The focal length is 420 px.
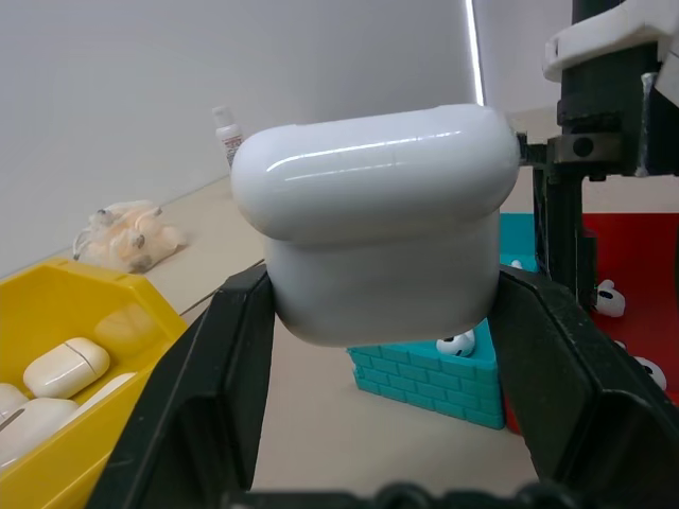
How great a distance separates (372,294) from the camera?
3.33 inches

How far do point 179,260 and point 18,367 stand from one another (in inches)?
7.44

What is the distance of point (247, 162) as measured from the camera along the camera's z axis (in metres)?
0.071

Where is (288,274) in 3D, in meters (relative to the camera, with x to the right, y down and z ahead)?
(-0.010, 0.003, 0.085)

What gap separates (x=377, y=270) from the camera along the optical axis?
8.2 cm

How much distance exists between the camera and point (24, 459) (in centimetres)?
15.2

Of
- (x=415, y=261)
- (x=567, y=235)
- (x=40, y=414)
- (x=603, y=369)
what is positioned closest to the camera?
(x=603, y=369)

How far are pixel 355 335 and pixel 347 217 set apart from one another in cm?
3.0

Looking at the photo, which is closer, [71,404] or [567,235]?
[567,235]

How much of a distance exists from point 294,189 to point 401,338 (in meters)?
0.043

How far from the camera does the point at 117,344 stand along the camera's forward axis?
0.254 meters

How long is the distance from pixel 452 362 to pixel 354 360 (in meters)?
0.051

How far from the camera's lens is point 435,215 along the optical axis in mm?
72

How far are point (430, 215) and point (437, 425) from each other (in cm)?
13.5

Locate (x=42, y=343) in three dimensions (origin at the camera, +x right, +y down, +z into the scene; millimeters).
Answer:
(-197, 57, 277)

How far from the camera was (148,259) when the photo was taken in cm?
42.8

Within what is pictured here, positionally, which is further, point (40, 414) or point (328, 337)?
point (40, 414)

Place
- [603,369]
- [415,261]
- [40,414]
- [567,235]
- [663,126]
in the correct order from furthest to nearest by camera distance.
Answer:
[40,414] > [567,235] > [663,126] > [415,261] > [603,369]

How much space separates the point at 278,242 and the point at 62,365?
24.6 centimetres

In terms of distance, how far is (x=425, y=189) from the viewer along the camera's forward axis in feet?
0.225

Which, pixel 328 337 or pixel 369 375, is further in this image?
pixel 369 375

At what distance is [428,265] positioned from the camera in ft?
0.268

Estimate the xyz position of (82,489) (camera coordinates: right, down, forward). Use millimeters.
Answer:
(-97, 88, 157)
